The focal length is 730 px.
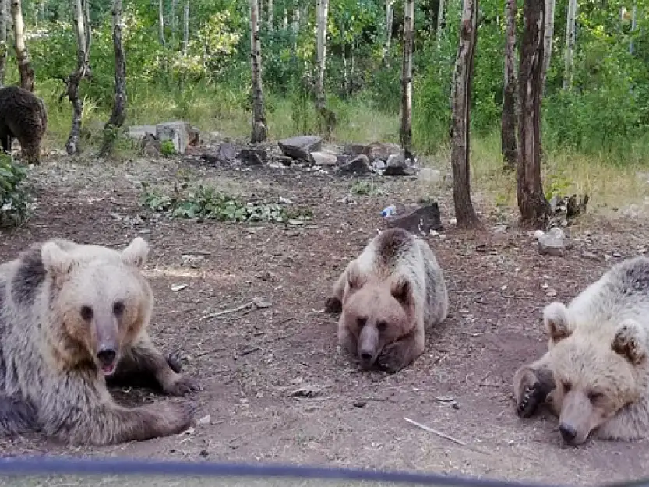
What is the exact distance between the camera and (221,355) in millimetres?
5108

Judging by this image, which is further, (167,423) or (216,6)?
(216,6)

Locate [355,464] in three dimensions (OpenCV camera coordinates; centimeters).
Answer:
(15, 104, 344)

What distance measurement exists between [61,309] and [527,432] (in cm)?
252

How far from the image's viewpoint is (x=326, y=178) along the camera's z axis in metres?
11.3

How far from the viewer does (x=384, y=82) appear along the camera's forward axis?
73.1 ft

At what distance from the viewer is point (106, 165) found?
36.9 ft

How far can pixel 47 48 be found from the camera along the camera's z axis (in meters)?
16.3

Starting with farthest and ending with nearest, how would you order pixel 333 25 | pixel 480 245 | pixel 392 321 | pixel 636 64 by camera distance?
pixel 333 25, pixel 636 64, pixel 480 245, pixel 392 321

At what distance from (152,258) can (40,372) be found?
3194mm

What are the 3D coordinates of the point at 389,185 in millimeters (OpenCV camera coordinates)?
(959, -855, 10683)

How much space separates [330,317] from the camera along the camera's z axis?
19.0ft

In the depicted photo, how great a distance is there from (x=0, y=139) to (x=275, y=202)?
17.0ft

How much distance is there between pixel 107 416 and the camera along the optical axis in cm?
391

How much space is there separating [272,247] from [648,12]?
1662cm

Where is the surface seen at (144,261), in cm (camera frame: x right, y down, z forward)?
(-99, 10, 407)

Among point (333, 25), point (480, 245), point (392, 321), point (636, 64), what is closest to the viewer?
point (392, 321)

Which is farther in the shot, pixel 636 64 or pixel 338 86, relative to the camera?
pixel 338 86

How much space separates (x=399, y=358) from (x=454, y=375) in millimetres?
392

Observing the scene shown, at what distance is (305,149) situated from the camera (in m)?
12.8

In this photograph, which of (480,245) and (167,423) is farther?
(480,245)

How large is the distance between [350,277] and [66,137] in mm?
9695

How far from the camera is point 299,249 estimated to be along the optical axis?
7358 mm
